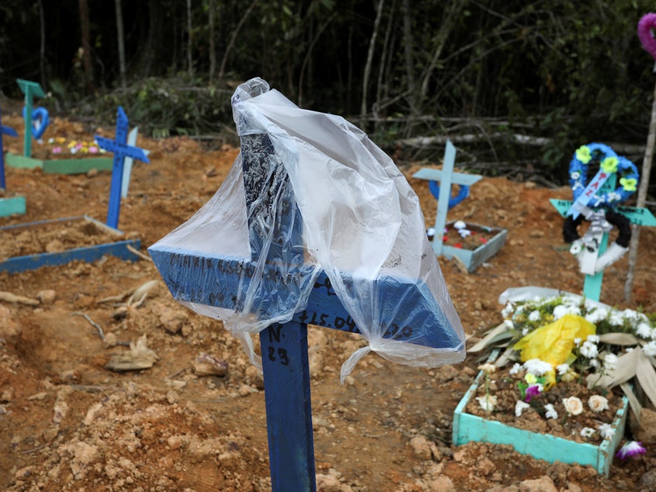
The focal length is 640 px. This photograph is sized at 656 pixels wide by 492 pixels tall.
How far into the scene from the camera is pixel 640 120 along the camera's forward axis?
279 inches

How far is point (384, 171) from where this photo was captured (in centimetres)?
164

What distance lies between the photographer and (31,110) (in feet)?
22.2

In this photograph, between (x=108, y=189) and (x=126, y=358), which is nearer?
(x=126, y=358)

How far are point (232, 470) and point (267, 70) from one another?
8.44m

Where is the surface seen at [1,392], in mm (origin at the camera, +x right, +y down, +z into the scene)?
(-1410, 632, 2733)

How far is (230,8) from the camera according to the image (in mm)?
9601

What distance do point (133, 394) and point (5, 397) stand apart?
559mm

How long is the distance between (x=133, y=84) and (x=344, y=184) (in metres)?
9.23

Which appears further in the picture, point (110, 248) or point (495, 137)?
point (495, 137)

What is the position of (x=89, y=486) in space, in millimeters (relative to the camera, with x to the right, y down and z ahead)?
(-781, 787, 2082)

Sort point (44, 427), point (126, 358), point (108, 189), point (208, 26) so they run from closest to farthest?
point (44, 427), point (126, 358), point (108, 189), point (208, 26)

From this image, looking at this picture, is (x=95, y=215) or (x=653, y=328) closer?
(x=653, y=328)

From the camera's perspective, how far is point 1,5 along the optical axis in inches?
464

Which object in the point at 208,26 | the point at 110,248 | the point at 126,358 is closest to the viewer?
the point at 126,358

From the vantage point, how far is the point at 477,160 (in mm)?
8227

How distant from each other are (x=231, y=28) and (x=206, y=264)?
8.93 metres

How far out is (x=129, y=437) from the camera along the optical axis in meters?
2.32

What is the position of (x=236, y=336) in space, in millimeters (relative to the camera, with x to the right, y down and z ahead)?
(-259, 257, 1812)

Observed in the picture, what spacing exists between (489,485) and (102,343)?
2.15 meters

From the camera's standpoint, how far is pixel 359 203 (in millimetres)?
1575

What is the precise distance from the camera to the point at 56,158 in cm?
725

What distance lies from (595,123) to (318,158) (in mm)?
6484
